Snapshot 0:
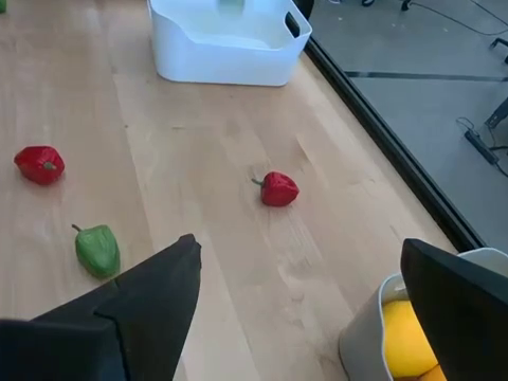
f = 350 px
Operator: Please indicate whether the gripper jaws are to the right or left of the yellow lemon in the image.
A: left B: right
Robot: A
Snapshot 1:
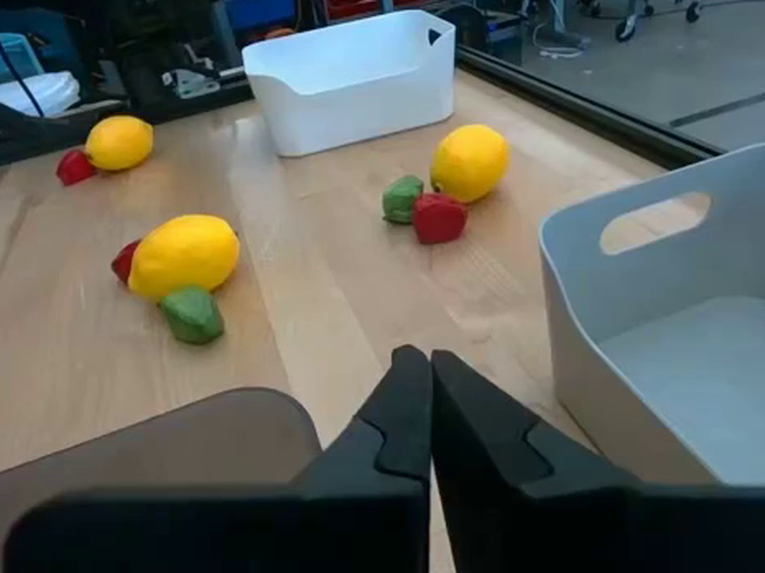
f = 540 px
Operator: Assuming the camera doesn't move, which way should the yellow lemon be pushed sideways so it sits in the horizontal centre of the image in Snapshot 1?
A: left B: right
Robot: B
